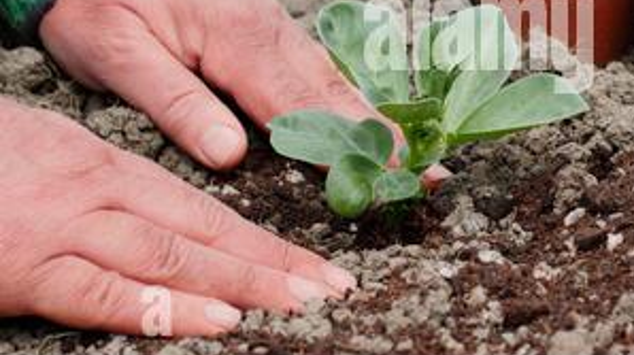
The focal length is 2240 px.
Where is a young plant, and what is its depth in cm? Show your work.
Location: (418, 109)
Opposite edges: (273, 147), (562, 79)
Apparent size = √((562 − 273)² + (147 − 79)²) = 297 px
True size ≈ 12.9 cm
Depth = focal length × true size ÷ apparent size = 2240 × 12.9 ÷ 297 = 97.3 cm
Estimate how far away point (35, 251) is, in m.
0.92
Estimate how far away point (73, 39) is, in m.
1.09
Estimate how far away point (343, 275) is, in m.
0.95
